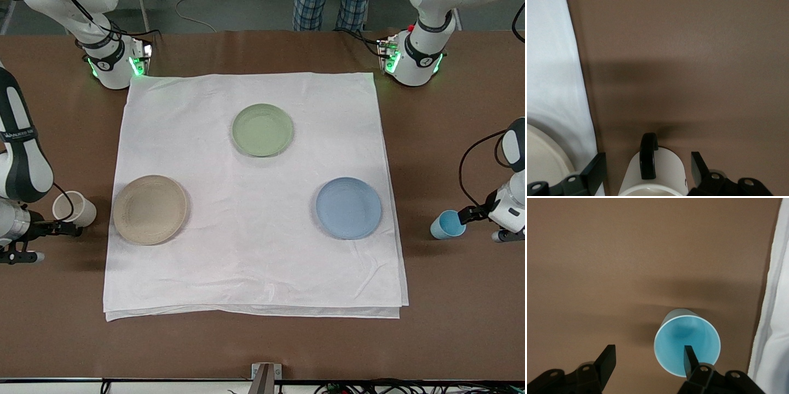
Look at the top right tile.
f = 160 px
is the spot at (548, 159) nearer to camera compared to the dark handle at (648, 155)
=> no
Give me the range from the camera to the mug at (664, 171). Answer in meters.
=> 0.192
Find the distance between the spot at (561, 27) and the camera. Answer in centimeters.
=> 20.5
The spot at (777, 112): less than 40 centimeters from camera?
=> yes
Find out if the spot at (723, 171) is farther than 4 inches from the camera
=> yes
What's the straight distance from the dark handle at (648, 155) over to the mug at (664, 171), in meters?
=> 0.039
